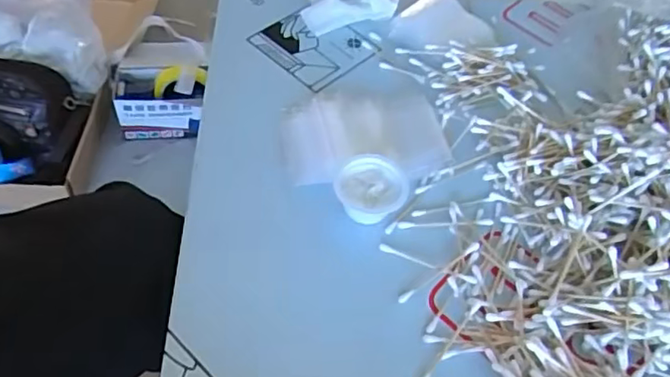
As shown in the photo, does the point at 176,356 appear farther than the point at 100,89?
No

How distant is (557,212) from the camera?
0.431 metres

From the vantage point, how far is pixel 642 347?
391mm

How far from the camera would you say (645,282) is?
387 mm

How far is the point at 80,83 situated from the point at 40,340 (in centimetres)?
68.9

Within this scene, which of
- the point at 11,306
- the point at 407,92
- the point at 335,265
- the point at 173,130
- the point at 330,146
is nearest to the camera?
the point at 11,306

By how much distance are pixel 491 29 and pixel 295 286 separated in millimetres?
347

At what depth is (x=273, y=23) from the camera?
1.853 feet

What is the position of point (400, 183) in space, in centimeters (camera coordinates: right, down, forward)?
(4.9, -0.3, 43.9)

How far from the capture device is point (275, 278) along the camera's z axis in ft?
1.360

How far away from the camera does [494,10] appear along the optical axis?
0.604m

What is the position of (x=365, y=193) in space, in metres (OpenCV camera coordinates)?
(0.023, 0.004, 0.437)

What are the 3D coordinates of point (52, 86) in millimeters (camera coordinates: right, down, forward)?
(-443, -161, 917)

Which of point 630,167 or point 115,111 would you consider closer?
point 630,167

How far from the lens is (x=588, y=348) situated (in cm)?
39.3

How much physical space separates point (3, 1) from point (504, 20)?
0.755 meters

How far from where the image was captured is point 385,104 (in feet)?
1.667

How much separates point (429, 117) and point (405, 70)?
6.5 centimetres

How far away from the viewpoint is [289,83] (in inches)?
20.59

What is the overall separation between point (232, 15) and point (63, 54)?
489mm

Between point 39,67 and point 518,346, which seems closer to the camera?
point 518,346

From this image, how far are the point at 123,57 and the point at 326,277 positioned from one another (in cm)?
78.7

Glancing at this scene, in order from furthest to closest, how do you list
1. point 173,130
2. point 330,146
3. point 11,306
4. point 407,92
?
point 173,130, point 407,92, point 330,146, point 11,306
